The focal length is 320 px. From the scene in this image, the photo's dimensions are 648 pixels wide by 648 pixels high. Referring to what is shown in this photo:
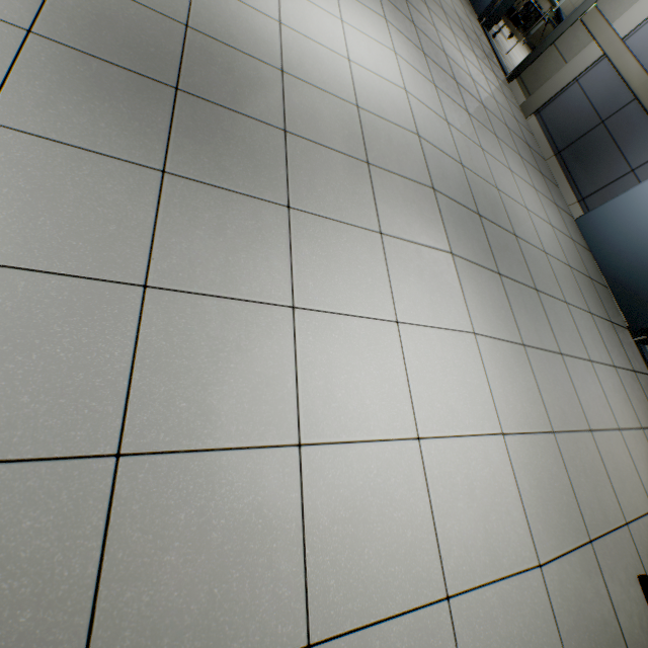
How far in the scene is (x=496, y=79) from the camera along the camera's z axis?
15.4ft

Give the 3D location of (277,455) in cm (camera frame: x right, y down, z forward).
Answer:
(-14, 41, 101)

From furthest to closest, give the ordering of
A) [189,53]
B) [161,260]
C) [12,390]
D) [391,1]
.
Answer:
[391,1] > [189,53] > [161,260] > [12,390]

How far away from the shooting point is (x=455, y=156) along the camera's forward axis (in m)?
2.53

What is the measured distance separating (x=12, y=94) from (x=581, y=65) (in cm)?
602

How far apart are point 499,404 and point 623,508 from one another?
1142 mm

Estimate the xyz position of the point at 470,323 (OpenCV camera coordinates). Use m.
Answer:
(0.77, 0.00, 1.71)

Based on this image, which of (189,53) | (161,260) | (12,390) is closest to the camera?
(12,390)

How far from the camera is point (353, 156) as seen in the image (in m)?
1.83

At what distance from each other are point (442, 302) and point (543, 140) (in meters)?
4.48

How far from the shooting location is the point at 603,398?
2342 millimetres

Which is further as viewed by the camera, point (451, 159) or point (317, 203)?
point (451, 159)

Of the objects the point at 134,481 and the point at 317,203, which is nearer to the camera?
the point at 134,481

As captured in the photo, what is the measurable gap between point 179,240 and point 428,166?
1764 mm

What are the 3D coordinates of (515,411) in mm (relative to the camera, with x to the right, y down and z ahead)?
(962, 439, 1624)

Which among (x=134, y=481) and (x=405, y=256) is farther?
(x=405, y=256)

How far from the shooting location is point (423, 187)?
203 centimetres

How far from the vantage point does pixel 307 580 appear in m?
0.91

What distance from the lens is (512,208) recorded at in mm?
2844

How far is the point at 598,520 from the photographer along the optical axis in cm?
167

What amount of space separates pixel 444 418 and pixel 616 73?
5.25m

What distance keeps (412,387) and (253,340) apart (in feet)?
2.27

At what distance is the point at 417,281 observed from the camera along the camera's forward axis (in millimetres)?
1646
